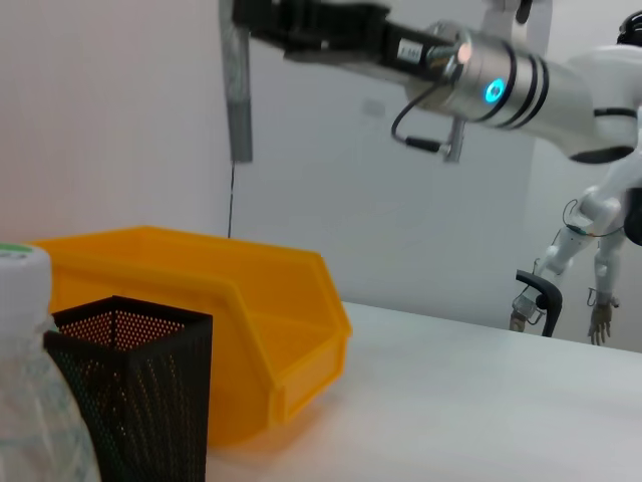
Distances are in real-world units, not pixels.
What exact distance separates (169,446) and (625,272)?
8.015 ft

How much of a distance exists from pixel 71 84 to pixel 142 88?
103mm

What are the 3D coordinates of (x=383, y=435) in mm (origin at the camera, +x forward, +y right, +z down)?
(457, 52, 143)

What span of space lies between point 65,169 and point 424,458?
40.9 cm

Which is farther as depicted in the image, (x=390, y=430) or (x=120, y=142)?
(x=120, y=142)

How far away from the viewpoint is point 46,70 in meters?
0.542

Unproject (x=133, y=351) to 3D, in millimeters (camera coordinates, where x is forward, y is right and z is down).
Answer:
(285, -83, 50)

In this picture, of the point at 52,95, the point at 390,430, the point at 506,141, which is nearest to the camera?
the point at 390,430

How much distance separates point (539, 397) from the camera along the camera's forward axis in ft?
1.817

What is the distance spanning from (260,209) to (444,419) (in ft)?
1.487

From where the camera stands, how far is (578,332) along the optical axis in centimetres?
243.5

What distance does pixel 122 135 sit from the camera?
643 mm

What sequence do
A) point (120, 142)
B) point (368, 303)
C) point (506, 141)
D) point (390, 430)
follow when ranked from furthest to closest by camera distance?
point (368, 303), point (506, 141), point (120, 142), point (390, 430)

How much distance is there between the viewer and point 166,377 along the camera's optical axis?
12.19 inches

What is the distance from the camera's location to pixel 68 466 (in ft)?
0.513

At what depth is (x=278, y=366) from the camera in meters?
0.508

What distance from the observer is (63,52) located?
1.825ft

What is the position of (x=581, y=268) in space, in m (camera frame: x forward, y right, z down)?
(2.400, 1.042, 0.098)

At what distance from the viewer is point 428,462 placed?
0.423 meters

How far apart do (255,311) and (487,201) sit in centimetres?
37.9

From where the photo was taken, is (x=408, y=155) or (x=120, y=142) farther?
(x=408, y=155)

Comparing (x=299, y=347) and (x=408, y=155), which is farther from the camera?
(x=408, y=155)

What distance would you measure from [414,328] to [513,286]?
145 millimetres
